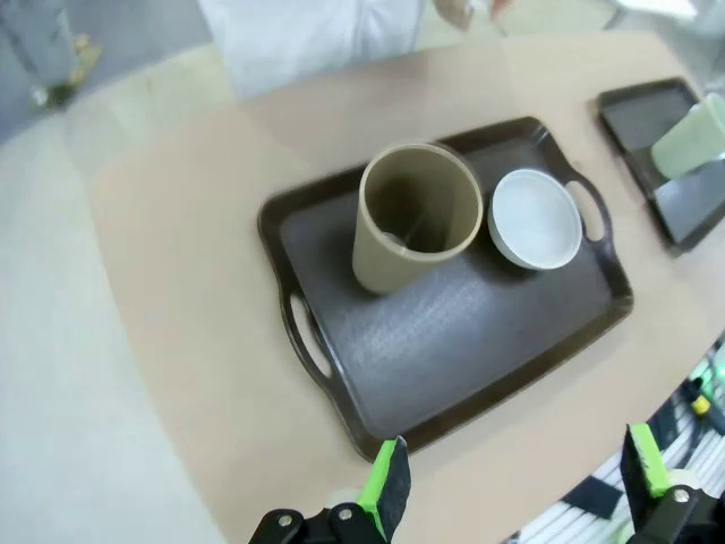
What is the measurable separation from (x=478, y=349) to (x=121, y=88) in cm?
159.9

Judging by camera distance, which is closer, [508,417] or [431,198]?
[431,198]

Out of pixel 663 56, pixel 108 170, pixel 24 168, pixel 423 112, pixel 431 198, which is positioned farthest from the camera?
pixel 24 168

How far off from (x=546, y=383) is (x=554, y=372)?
18mm

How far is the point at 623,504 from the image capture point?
0.555 m

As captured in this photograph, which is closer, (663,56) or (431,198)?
(431,198)

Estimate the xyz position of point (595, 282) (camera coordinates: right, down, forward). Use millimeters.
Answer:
(302, 6, 473)

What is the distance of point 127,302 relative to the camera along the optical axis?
37.2 cm

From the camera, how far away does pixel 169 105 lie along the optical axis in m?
1.313

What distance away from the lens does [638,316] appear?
48.5 centimetres

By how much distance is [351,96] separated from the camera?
18.39 inches

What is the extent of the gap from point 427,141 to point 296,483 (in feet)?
1.334

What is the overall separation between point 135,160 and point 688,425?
102.3 cm

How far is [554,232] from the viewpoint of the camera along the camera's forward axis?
42.3cm

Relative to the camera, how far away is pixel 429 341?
41.8cm

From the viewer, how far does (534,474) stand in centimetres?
41.2

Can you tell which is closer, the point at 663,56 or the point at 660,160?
the point at 660,160

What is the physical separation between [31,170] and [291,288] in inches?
56.62

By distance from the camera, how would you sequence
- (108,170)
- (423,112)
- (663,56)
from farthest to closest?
(663,56) → (423,112) → (108,170)

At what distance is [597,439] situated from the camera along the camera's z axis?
1.425ft

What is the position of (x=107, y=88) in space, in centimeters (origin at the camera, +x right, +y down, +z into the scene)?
(-101.3, -75.2, 128.4)

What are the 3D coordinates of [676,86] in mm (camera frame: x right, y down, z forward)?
(635, -387, 584)

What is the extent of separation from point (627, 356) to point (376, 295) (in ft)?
1.177
